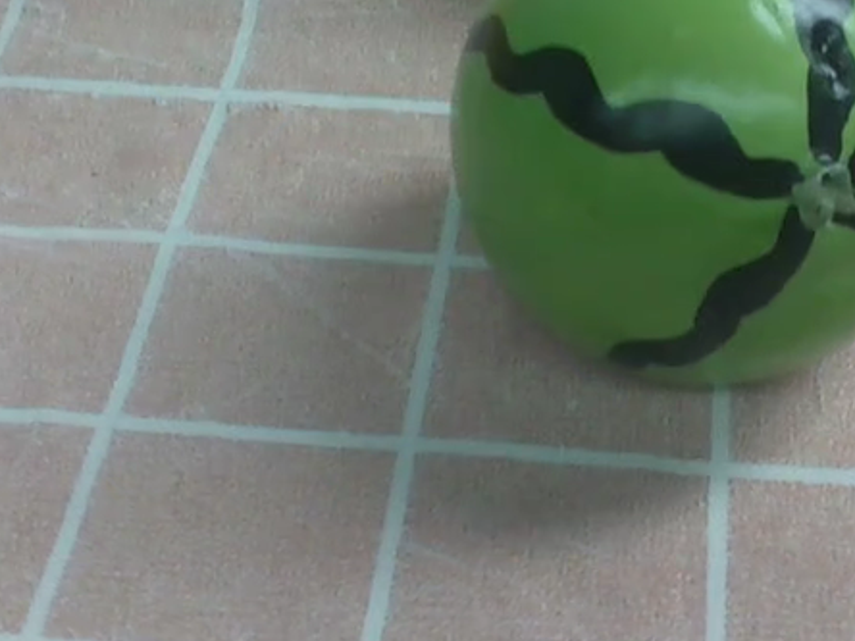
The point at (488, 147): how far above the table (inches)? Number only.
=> 1.8
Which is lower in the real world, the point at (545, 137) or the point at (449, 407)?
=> point at (449, 407)
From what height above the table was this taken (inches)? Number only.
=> 8.7
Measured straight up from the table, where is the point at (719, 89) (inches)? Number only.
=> 2.6
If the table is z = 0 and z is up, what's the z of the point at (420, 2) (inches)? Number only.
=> 0.0
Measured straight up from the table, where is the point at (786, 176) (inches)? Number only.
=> 2.2
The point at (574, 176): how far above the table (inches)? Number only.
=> 2.0
